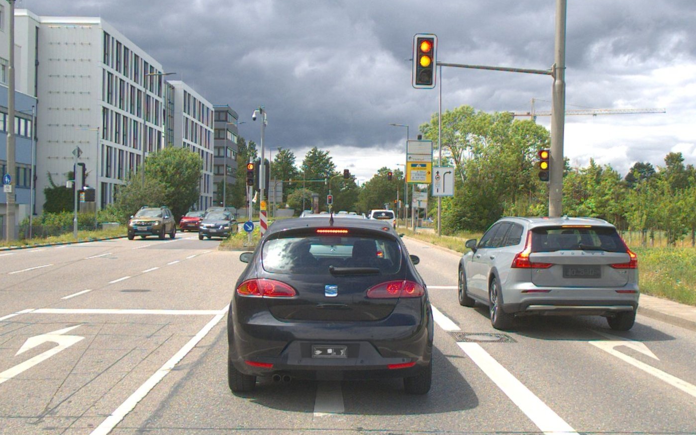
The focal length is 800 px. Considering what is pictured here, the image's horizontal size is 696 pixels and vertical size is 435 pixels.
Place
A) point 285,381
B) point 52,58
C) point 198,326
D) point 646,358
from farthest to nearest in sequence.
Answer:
point 52,58 → point 198,326 → point 646,358 → point 285,381

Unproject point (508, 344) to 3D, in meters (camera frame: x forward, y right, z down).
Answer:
(9.41, 1.87, 1.42)

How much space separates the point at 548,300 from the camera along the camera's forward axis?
9.97 meters

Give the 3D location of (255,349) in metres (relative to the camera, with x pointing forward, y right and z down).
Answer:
(6.23, -0.72, 0.98)

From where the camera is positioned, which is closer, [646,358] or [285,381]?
[285,381]

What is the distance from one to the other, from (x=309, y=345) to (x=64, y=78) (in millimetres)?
77313

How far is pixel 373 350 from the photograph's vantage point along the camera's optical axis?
620 centimetres

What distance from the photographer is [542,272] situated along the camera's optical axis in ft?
33.1

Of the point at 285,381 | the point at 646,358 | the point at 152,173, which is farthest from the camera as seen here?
the point at 152,173

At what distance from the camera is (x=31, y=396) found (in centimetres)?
657

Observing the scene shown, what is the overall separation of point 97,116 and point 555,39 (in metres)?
62.7

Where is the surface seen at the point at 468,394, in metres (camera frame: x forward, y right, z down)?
(6.92, 1.04, 1.46)

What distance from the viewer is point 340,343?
6286mm

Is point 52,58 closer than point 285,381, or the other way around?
point 285,381

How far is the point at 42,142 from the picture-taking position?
3048 inches

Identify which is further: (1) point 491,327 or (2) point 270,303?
(1) point 491,327

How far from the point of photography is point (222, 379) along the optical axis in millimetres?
7285

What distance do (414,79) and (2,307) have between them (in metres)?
12.5

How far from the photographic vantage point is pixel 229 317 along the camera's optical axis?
11.6 m

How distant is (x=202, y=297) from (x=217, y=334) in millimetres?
4413

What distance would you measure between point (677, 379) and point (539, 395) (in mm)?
1581

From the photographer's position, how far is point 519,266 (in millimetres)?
10285

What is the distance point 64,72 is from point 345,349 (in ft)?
255
